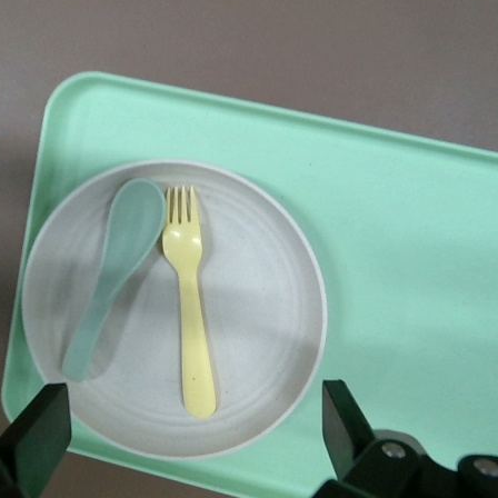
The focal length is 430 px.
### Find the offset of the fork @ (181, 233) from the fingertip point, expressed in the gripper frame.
Left 16 millimeters, up 45 millimeters, forward 126 millimeters.

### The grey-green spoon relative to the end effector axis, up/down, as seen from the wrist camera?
Up 57 millimeters.

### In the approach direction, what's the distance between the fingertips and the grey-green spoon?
Roughly 128 millimeters.

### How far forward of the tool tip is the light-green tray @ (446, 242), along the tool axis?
Roughly 121 millimeters.

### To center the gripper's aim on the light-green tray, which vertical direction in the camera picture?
Up.

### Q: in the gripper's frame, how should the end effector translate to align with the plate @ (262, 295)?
Right 38 millimeters, up 2 millimeters.

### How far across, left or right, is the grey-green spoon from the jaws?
Left 46 millimeters.

